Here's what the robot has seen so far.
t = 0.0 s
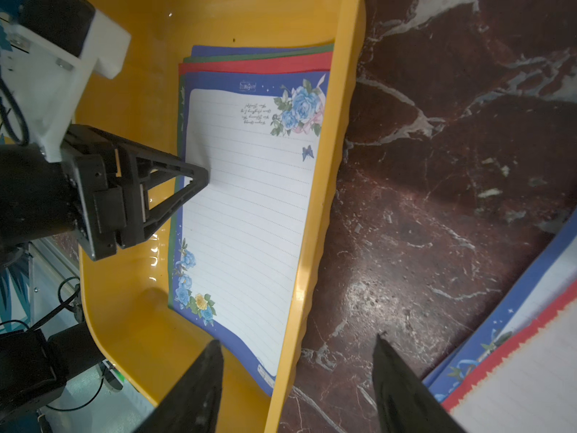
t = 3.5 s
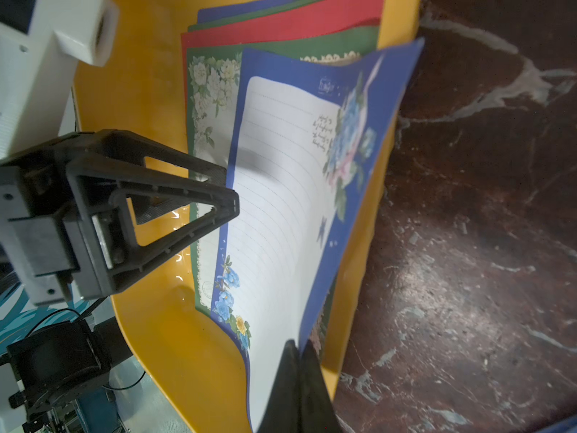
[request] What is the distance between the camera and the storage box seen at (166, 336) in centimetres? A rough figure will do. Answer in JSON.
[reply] {"estimate_cm": 27}
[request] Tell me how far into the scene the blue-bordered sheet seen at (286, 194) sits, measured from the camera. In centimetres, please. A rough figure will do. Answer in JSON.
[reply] {"estimate_cm": 17}
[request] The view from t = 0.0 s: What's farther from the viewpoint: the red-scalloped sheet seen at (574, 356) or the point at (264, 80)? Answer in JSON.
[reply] {"estimate": "point at (264, 80)"}
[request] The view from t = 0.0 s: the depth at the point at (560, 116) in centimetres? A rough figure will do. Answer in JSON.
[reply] {"estimate_cm": 12}
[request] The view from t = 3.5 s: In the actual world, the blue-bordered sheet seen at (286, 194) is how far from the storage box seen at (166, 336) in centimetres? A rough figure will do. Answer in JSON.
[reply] {"estimate_cm": 21}
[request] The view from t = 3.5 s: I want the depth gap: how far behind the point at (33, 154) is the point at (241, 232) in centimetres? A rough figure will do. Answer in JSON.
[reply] {"estimate_cm": 9}
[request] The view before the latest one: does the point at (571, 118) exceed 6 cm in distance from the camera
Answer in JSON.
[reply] {"estimate": true}
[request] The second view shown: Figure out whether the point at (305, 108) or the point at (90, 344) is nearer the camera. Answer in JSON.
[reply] {"estimate": "point at (305, 108)"}
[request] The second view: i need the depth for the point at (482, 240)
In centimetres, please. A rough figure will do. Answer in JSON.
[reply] {"estimate_cm": 12}
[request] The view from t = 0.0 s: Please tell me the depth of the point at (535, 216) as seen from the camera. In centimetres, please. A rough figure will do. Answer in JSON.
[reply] {"estimate_cm": 13}
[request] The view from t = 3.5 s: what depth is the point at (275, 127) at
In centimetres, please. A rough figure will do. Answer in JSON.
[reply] {"estimate_cm": 17}
